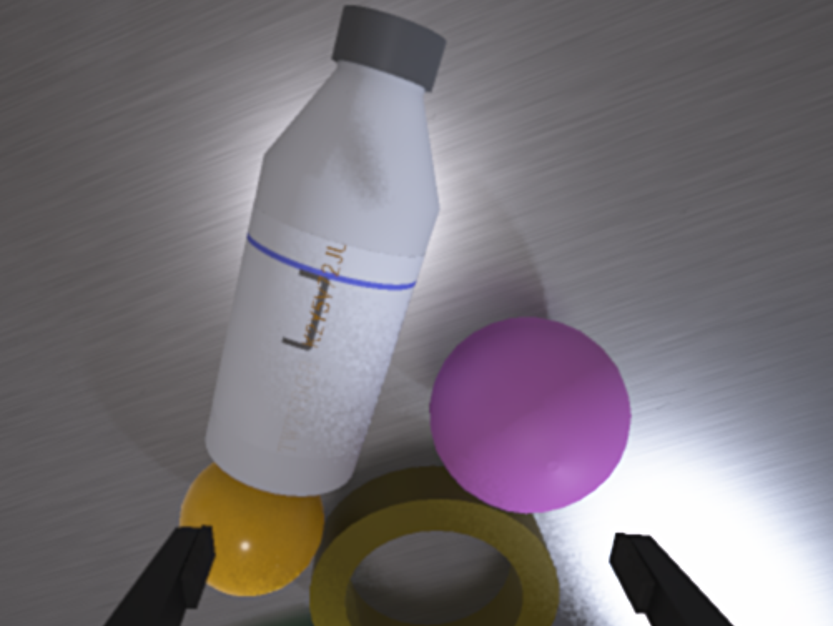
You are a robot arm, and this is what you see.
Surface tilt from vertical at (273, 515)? 41°.
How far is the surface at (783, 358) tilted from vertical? 90°.
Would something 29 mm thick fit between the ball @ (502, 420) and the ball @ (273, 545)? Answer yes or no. Yes.
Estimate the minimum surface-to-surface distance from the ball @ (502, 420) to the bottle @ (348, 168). 17 mm.
